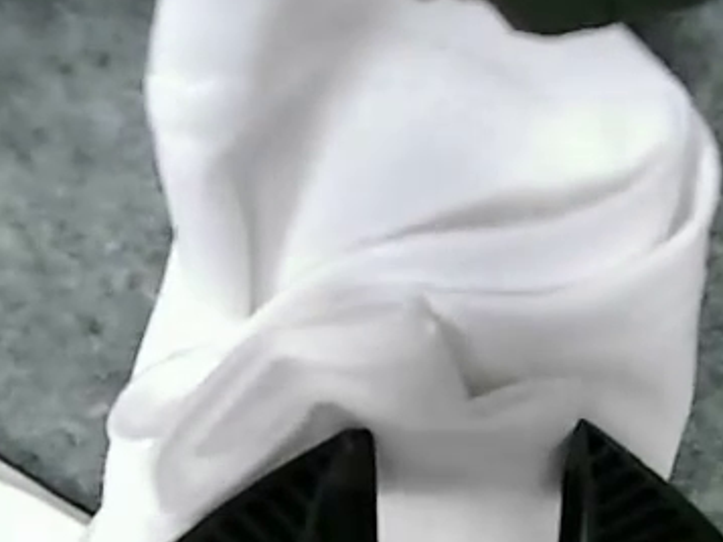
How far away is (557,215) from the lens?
4.23 inches

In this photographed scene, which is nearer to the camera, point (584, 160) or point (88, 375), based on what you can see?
point (584, 160)

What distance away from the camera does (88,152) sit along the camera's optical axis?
115 millimetres

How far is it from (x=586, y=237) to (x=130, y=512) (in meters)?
0.082

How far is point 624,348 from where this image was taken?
0.374ft

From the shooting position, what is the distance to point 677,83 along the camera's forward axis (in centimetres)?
9.9

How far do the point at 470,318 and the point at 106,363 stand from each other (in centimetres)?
5.4

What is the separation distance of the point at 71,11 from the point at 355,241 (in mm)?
41

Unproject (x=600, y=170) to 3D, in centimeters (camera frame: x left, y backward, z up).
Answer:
(-2.7, -10.5, 1.1)

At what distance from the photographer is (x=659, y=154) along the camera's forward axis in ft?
0.335

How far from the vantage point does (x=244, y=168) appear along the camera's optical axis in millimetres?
110

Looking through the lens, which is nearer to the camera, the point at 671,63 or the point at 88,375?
the point at 671,63

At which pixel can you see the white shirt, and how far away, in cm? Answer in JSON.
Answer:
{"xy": [438, 201], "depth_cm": 10.9}

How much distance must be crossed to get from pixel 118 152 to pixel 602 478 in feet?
0.230

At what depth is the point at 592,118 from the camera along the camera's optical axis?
0.103 m

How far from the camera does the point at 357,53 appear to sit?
10.3 cm

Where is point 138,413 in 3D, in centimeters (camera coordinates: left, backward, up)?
(3.2, -13.4, -2.1)
